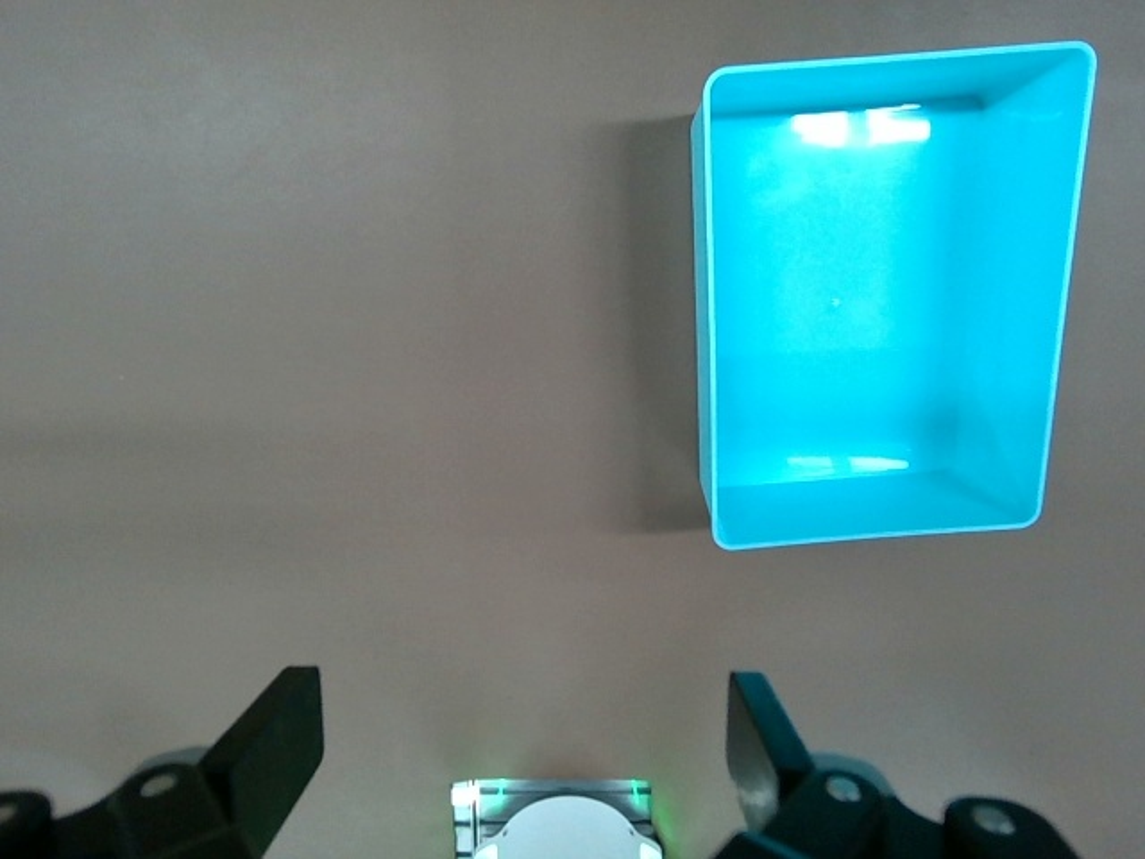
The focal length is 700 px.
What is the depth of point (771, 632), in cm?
63.5
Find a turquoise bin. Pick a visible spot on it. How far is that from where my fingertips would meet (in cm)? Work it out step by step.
Where the fingertips would meet: at (531, 684), depth ≈ 16.4 cm
Turquoise bin: at (884, 201), depth ≈ 53.7 cm
Forward = object depth - fingertip depth = 53.7 - 16.4 = 37.3 cm
Right of the fingertips ≈ 25.1 cm
Down from the fingertips ≈ -24.0 cm
Straight-line distance = sqrt(forward^2 + right^2 + down^2) = sqrt(37.3^2 + 25.1^2 + (-24.0)^2) = 51.0 cm
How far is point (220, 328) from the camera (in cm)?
55.4
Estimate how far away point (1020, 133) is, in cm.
48.5
